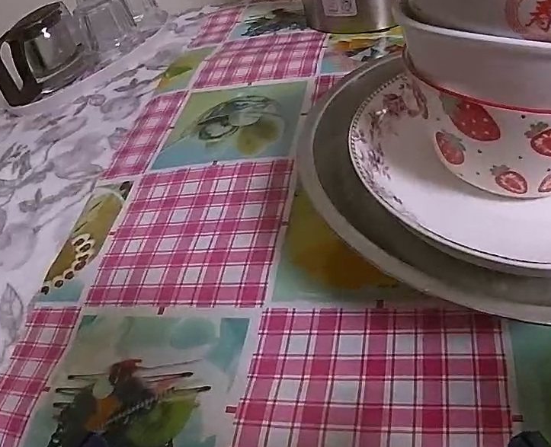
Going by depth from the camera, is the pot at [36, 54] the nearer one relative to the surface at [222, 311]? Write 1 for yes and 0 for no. 0
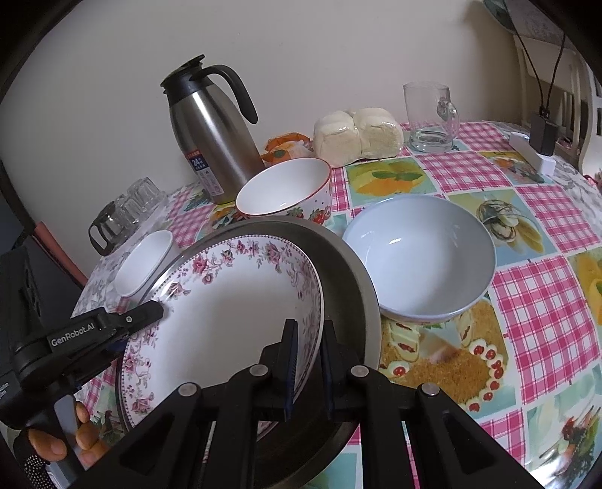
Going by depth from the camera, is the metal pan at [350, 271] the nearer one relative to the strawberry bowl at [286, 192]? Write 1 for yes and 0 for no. 1
